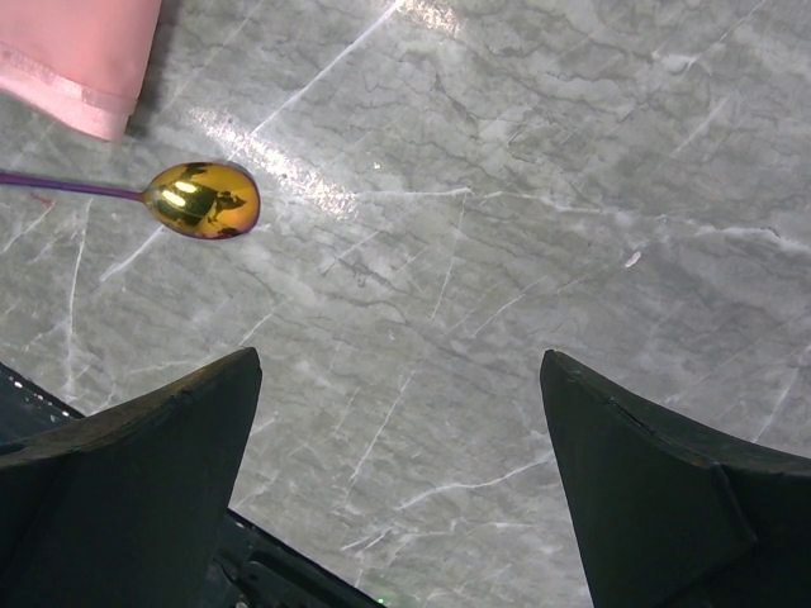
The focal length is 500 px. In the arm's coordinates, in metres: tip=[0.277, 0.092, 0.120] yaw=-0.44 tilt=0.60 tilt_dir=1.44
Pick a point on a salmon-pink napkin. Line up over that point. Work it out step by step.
Salmon-pink napkin: pixel (74, 56)
Spot straight below the gripper: (452, 273)
Offset right in the picture: about -0.171 m
Offset up in the picture: about 0.103 m
Picture right, in the arm's axes = (cos(yaw), sin(yaw)) = (cos(-0.44), sin(-0.44)) = (0.905, -0.426)
Picture up, in the arm's axes = (-sin(yaw), cos(yaw)) = (0.426, 0.905)
Move = offset right * picture right + offset up * picture up = -0.171 * (0.905, -0.426) + 0.103 * (0.426, 0.905) = (-0.111, 0.166) m
New position = tip + move = (0.277, 0.092) + (-0.111, 0.166) = (0.166, 0.258) m
Distance to move = sqrt((-0.111)^2 + 0.166^2) = 0.200 m
Lined up before moving (within 0.02 m)? 0.200 >= 0.02, so no
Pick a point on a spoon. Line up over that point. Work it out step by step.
Spoon: pixel (198, 199)
Spot straight below the gripper: (452, 273)
Offset right in the picture: about -0.126 m
Offset up in the picture: about 0.037 m
Picture right, in the arm's axes = (cos(yaw), sin(yaw)) = (cos(-0.44), sin(-0.44)) = (0.905, -0.426)
Picture up, in the arm's axes = (-sin(yaw), cos(yaw)) = (0.426, 0.905)
Move = offset right * picture right + offset up * picture up = -0.126 * (0.905, -0.426) + 0.037 * (0.426, 0.905) = (-0.098, 0.087) m
New position = tip + move = (0.277, 0.092) + (-0.098, 0.087) = (0.179, 0.179) m
Distance to move = sqrt((-0.098)^2 + 0.087^2) = 0.131 m
Lined up before moving (within 0.02 m)? 0.131 >= 0.02, so no
